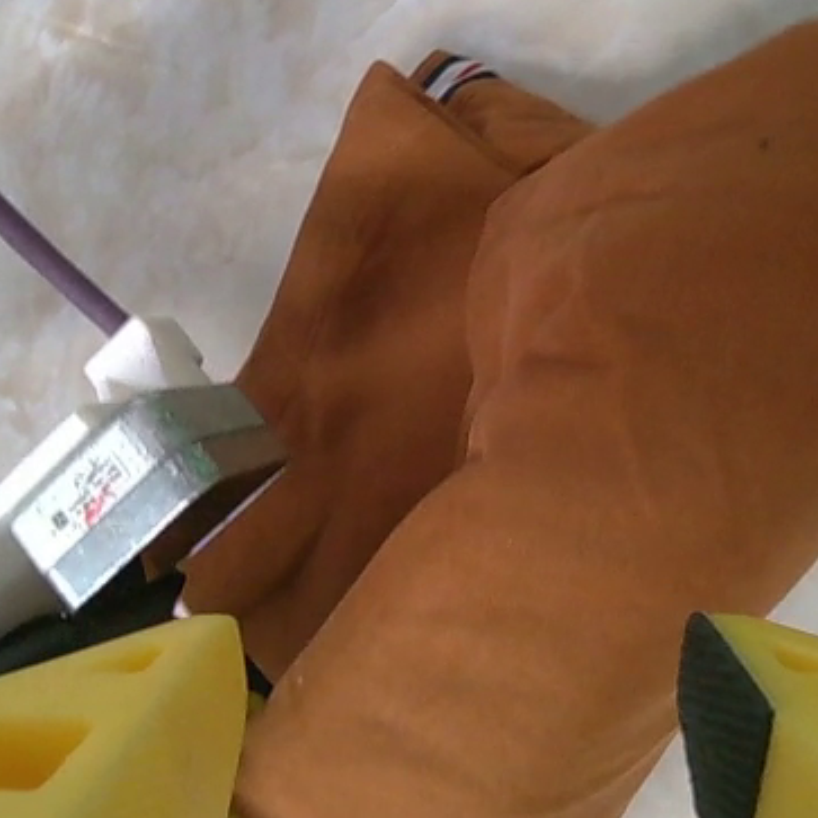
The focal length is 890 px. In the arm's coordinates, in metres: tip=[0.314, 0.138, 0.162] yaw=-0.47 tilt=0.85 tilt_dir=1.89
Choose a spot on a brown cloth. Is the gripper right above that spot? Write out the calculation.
Brown cloth: at (654, 409)
Spot straight below the gripper: (764, 557)
Error right in the image ≈ -0.014 m
Error up in the image ≈ 0.027 m
Image right, in the arm's axes = (cos(yaw), sin(yaw)) = (cos(-0.47), sin(-0.47)) = (0.892, -0.453)
Image up, in the arm's axes = (-sin(yaw), cos(yaw)) = (0.453, 0.892)
Move = error right * image right + error up * image up = -0.014 * (0.892, -0.453) + 0.027 * (0.453, 0.892) = (0.000, 0.030) m
New position = tip + move = (0.314, 0.138) + (0.000, 0.030) = (0.314, 0.168) m
Distance to move = sqrt(0.000^2 + 0.030^2) = 0.030 m
Lined up (within 0.02 m)? 0.030 >= 0.02, so no
